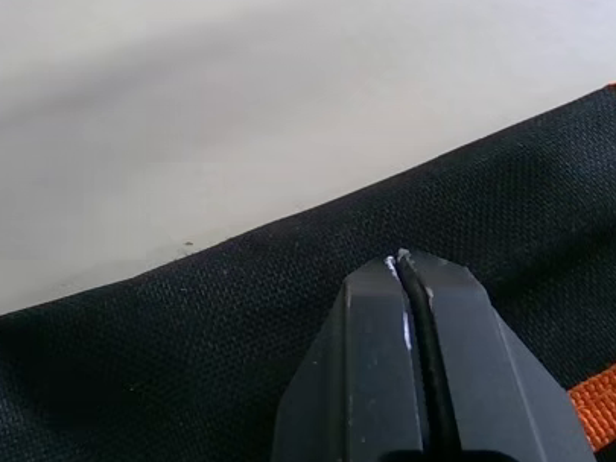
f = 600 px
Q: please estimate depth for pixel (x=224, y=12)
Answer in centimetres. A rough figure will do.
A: 18 centimeters
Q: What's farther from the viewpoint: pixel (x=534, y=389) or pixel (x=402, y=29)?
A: pixel (x=402, y=29)
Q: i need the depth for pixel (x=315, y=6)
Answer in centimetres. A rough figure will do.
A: 18 centimeters
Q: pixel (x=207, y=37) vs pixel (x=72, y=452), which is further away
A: pixel (x=207, y=37)
